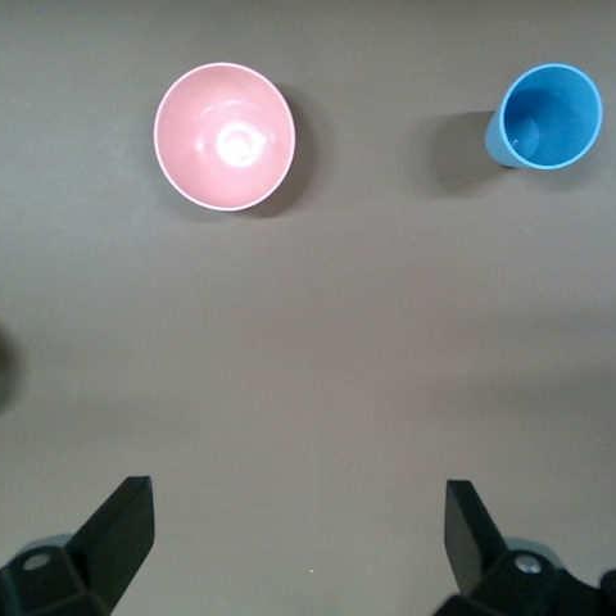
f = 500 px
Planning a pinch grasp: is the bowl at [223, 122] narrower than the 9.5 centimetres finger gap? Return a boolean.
false
